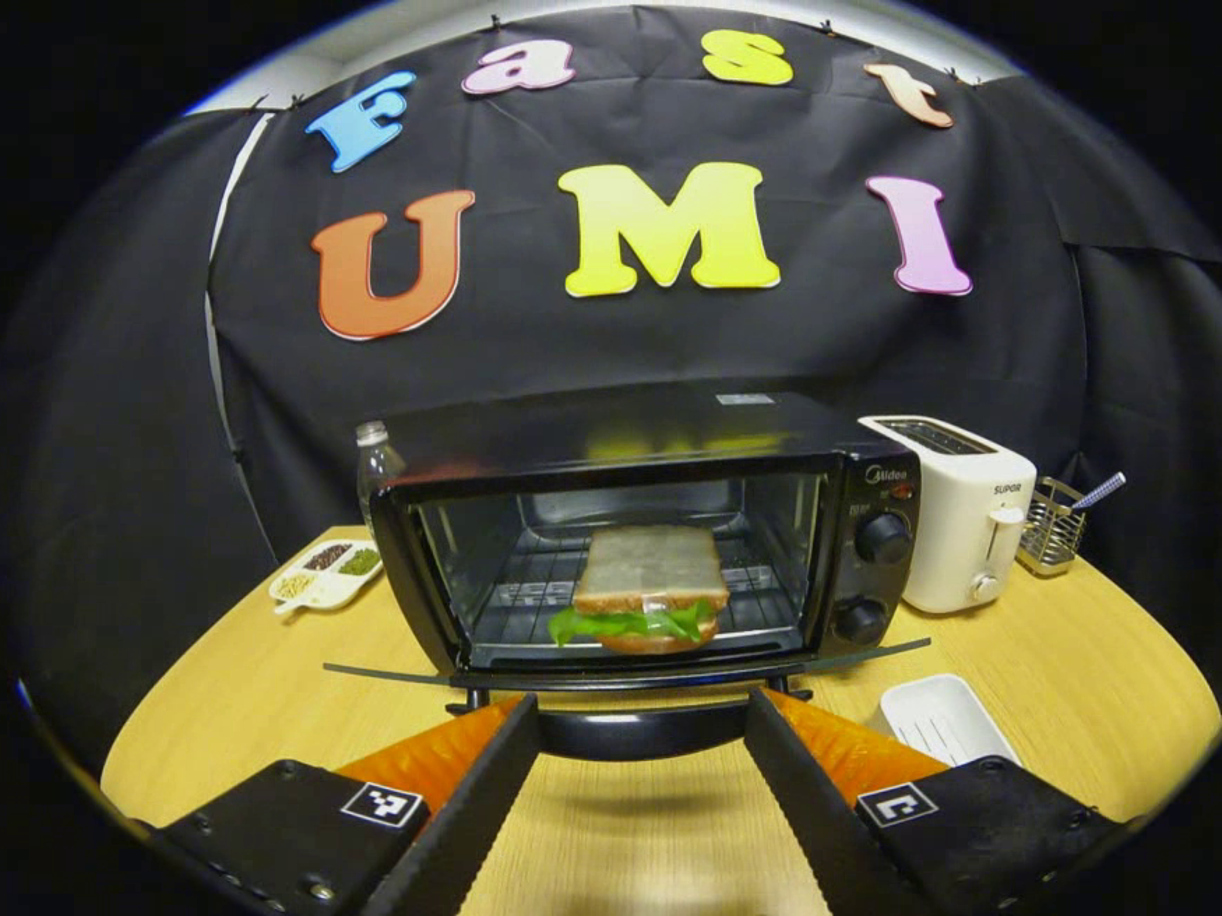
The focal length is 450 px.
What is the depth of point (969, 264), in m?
0.512
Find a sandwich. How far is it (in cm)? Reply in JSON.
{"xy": [651, 591], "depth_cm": 27.9}
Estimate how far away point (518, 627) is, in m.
0.328
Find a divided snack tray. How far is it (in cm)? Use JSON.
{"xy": [328, 588], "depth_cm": 43.9}
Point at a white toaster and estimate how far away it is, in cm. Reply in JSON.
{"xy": [974, 472], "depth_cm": 28.3}
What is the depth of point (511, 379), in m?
0.639
